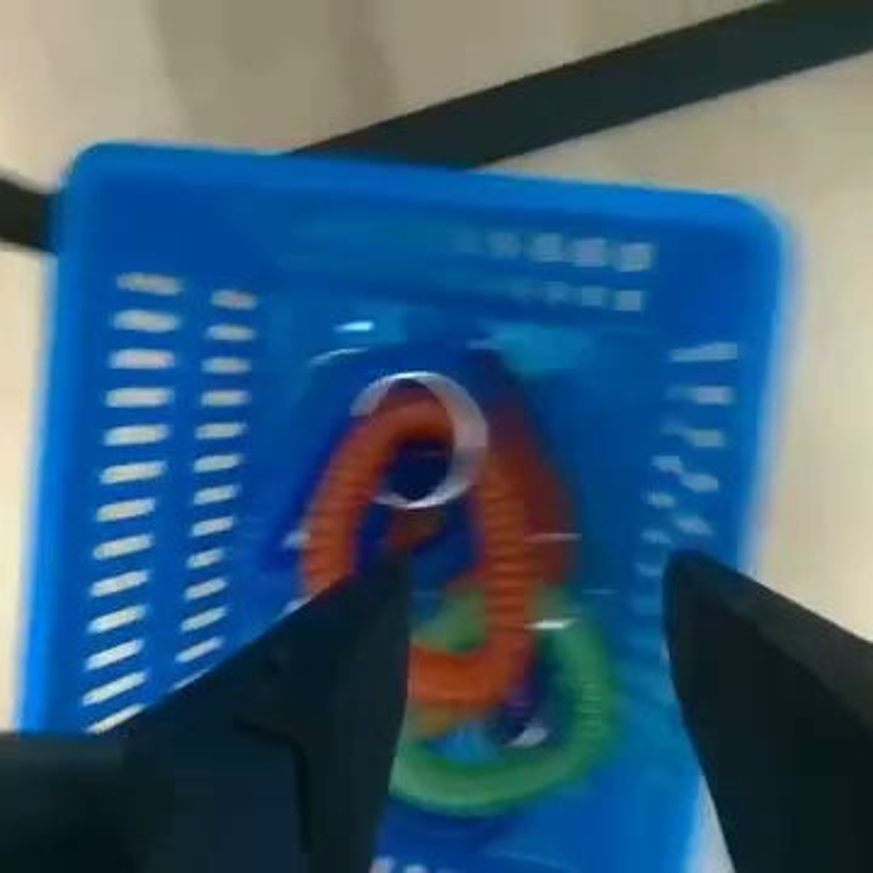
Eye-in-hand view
1. Give me the fingertip distance to the blue bin at 149,413. Answer in cm.
~8.6 centimetres
